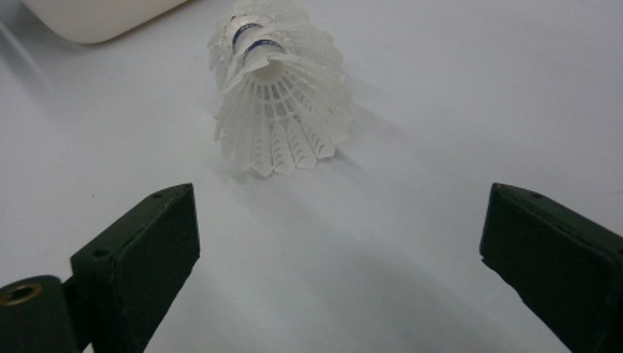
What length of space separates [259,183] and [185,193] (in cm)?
7.7

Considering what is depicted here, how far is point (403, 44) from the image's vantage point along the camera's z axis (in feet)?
0.73

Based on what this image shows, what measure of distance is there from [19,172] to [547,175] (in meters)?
0.28

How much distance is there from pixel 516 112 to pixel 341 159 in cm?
10.4

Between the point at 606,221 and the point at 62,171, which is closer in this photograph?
the point at 606,221

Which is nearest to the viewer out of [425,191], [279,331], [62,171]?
[279,331]

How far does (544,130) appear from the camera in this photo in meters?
0.17

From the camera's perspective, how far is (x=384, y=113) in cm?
18.6

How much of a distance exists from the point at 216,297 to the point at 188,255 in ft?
0.17

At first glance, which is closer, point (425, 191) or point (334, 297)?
point (334, 297)

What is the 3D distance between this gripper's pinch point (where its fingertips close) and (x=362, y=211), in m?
0.04

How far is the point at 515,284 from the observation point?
82 millimetres

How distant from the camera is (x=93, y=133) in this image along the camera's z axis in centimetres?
19.4

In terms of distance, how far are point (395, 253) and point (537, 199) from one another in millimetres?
68

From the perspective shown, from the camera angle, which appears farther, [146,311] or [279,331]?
[279,331]

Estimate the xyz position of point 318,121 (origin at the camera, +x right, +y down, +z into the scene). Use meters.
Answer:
(0.004, -0.030, 0.175)

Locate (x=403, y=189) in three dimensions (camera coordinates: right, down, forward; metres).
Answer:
(0.045, 0.006, 0.156)

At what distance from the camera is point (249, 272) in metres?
0.14

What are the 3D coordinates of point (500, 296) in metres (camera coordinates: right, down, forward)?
(0.075, 0.047, 0.125)

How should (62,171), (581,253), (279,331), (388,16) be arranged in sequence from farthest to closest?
(388,16) → (62,171) → (279,331) → (581,253)

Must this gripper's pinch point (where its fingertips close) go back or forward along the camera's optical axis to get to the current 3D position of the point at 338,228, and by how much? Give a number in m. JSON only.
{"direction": "forward", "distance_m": 0.034}

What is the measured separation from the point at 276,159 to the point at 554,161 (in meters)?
0.14

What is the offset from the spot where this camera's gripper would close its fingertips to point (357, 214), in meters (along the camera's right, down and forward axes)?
(0.013, 0.011, 0.038)

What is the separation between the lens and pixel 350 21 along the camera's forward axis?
0.24 metres

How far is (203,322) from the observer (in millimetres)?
128

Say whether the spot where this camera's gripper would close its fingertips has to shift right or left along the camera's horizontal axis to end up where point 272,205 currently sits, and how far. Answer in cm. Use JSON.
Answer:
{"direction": "left", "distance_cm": 2.8}

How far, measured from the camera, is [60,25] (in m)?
0.23
